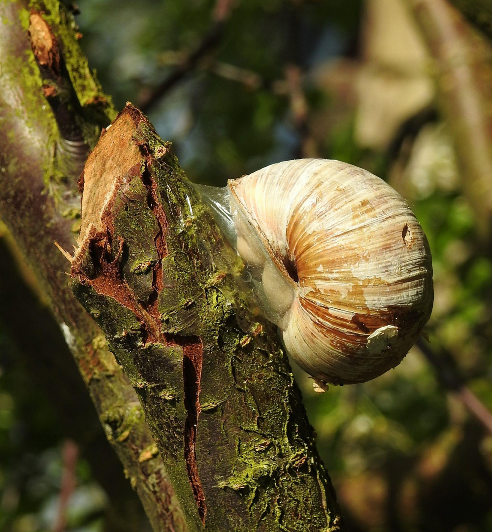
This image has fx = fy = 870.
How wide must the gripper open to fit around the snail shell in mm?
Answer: 39
